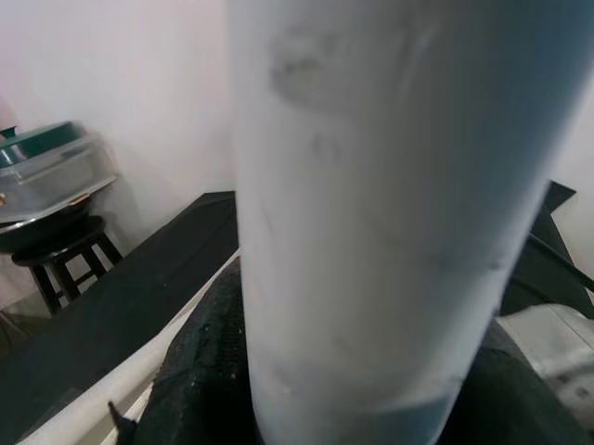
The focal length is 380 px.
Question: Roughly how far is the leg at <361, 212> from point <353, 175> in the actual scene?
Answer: Roughly 5 millimetres.

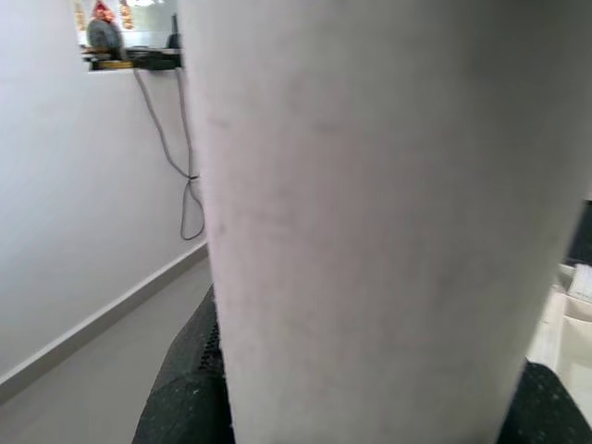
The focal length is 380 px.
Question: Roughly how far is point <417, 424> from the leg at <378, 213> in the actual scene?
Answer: Roughly 35 millimetres.

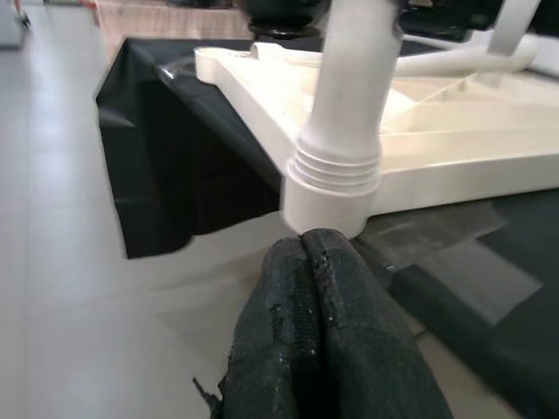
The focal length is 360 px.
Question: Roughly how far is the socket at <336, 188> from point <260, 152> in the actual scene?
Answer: Roughly 132 millimetres.

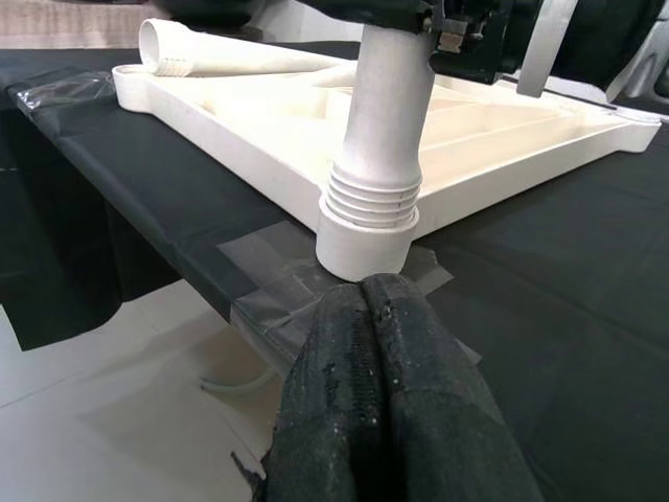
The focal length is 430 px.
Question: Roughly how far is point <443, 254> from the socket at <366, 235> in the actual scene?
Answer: Roughly 83 millimetres.

